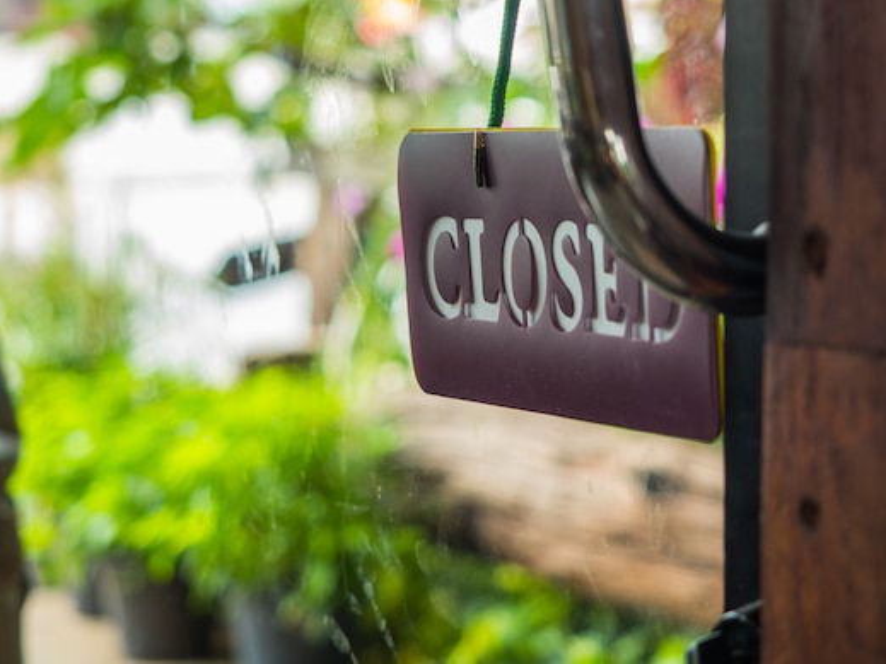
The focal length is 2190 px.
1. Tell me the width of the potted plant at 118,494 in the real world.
0.298 m.
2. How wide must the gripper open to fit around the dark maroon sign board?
0.204 m.
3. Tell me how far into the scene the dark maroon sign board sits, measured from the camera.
1.078 m.
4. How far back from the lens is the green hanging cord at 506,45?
1.114 m.
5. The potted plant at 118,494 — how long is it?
0.476 m.
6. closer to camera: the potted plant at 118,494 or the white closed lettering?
The white closed lettering.
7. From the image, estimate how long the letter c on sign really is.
0.052 m.
